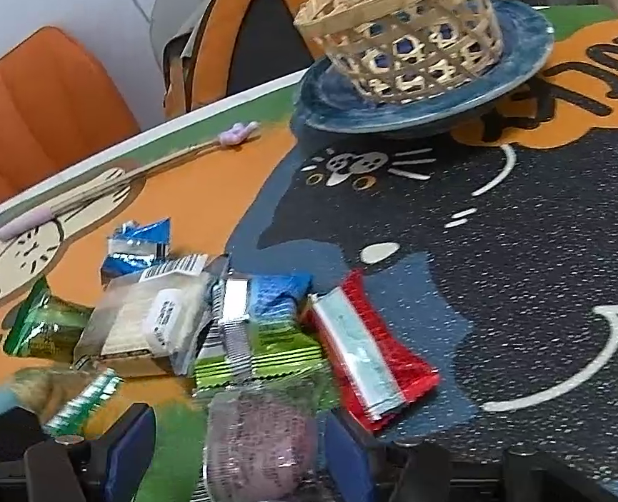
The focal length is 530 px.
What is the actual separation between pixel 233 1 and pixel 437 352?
681 mm

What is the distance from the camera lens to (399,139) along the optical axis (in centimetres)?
29.7

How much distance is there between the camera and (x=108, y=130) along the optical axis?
1.04 metres

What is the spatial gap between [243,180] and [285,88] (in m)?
0.13

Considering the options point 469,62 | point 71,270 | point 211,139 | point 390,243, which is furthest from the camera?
point 211,139

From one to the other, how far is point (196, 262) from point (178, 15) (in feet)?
2.39

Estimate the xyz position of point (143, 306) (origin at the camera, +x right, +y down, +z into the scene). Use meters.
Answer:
(-0.077, 0.026, 0.239)

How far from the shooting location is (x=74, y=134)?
106.0cm

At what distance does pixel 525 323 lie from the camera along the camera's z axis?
179 mm

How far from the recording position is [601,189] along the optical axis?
0.21 meters

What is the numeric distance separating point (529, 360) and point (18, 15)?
4.087ft

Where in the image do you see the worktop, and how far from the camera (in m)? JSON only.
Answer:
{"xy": [579, 245], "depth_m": 0.191}

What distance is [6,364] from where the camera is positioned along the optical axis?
31.3 cm

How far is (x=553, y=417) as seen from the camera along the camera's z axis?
0.487 feet

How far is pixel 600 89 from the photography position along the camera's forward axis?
0.25m

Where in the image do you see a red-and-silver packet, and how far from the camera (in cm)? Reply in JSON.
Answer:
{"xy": [372, 355], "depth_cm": 17.7}

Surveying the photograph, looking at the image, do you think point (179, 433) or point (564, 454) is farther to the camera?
point (179, 433)

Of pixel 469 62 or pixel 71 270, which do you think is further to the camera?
pixel 71 270

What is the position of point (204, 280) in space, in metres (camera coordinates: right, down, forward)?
(-0.047, 0.014, 0.240)
